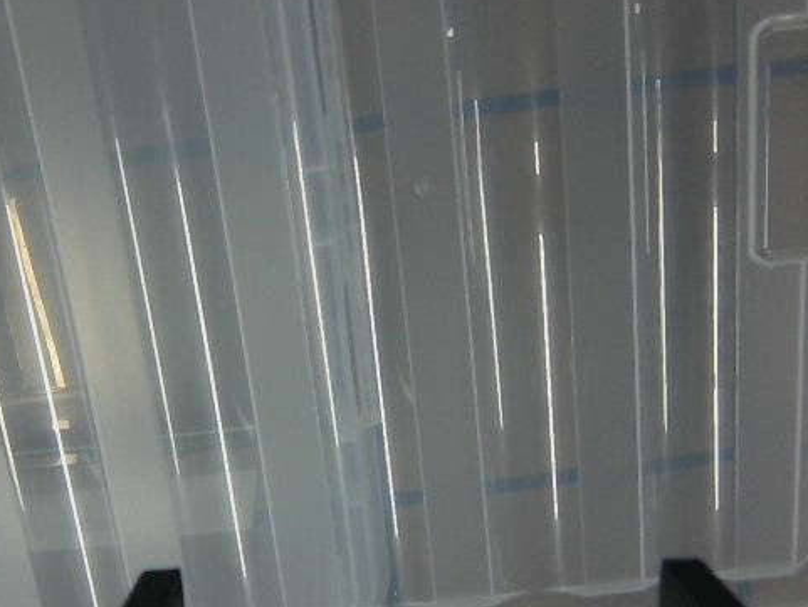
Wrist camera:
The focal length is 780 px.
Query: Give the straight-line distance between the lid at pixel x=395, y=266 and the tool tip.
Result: 146 mm
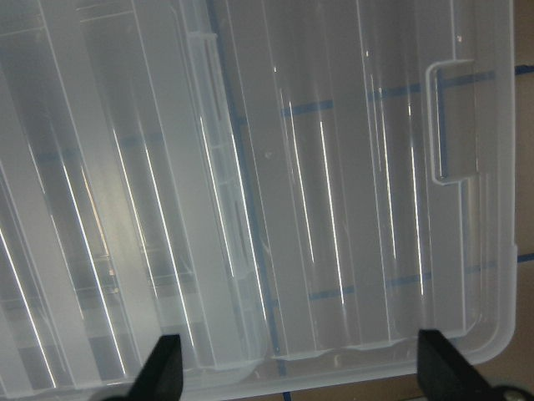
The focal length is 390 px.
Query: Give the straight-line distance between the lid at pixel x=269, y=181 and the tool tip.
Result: 147 mm
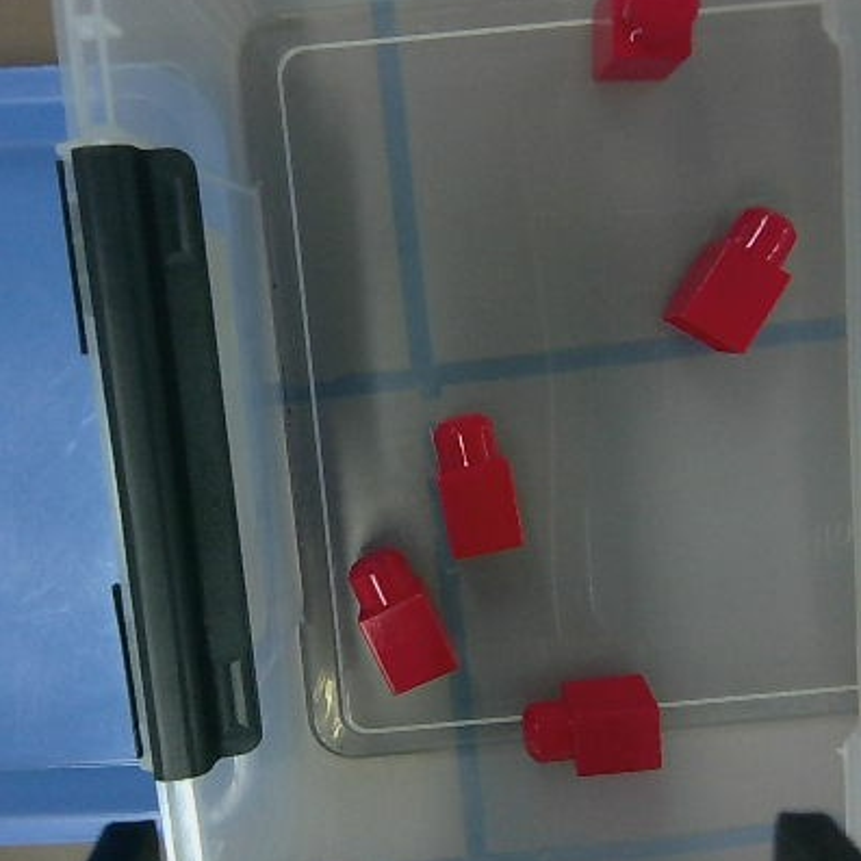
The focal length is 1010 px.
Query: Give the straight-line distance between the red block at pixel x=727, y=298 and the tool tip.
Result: 302 mm
